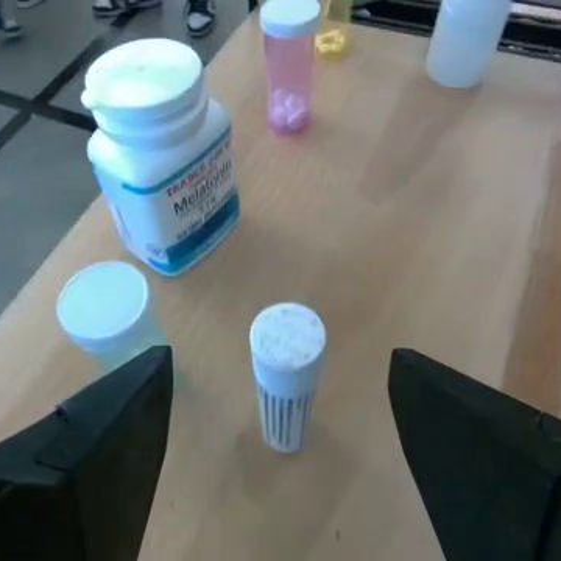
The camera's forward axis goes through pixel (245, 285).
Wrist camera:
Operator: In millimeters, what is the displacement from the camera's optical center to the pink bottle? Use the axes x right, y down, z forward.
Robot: [20, -111, 228]
